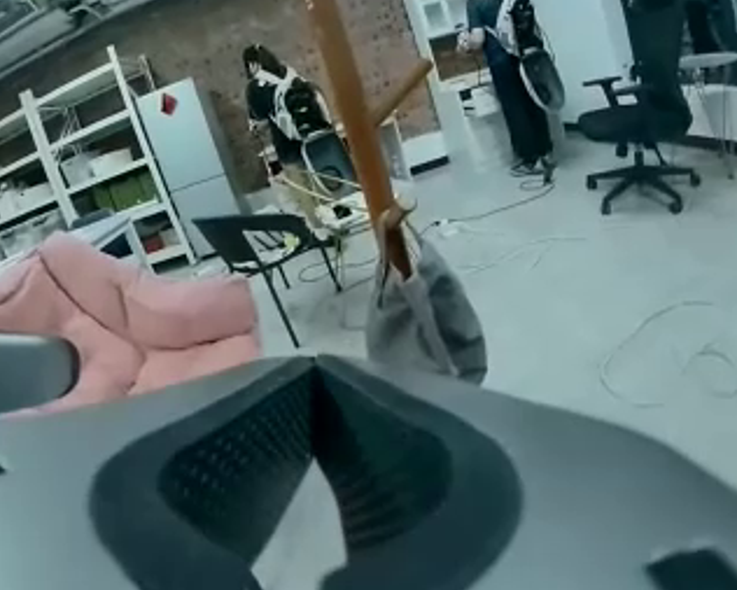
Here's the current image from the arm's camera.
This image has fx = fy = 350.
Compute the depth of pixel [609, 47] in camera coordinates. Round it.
It's 208 centimetres away.

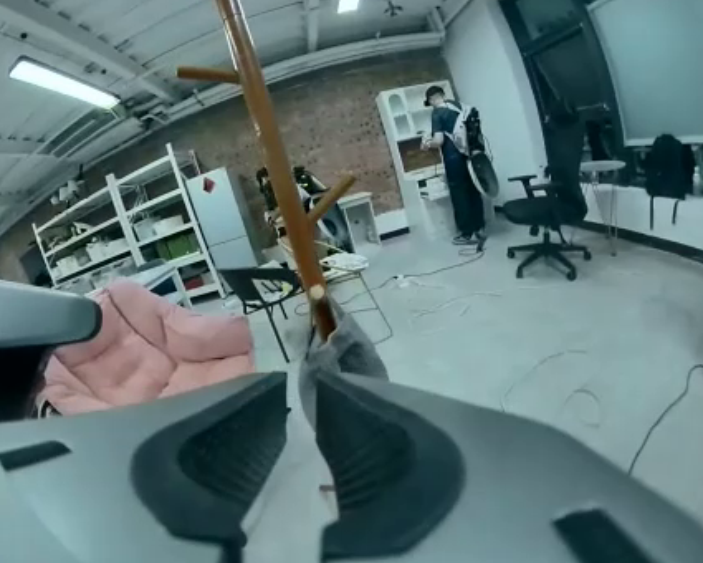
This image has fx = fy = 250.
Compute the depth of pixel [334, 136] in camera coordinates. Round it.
It's 284 centimetres away.

